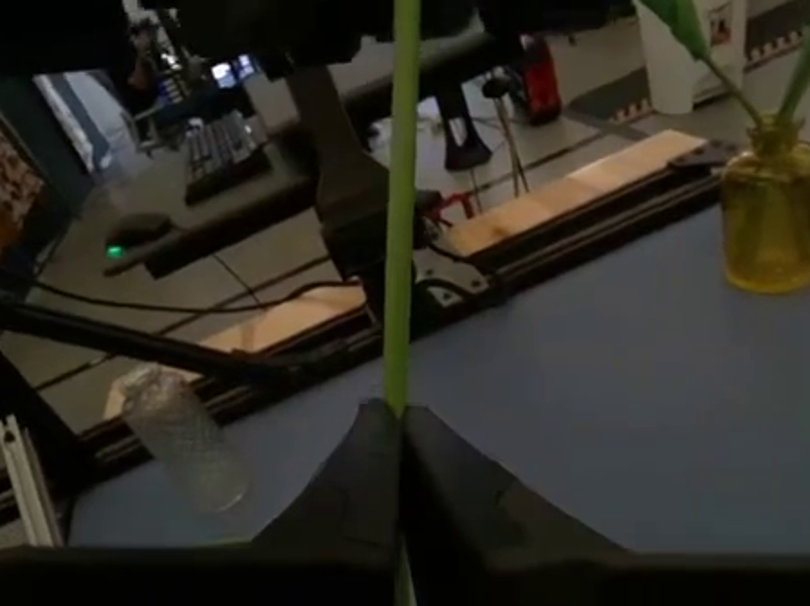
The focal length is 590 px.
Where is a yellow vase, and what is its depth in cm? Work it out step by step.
Position in the image: (774, 181)
Opposite edges: (775, 121), (775, 293)
Size in the image = 293 − 121 = 172 px
Actual size ≈ 12.6 cm
Distance = focal length × actual size ÷ size in the image = 590 × 12.6 ÷ 172 = 43.2 cm
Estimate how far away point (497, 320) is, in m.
0.541
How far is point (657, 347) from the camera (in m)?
0.444
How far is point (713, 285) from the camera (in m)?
0.473
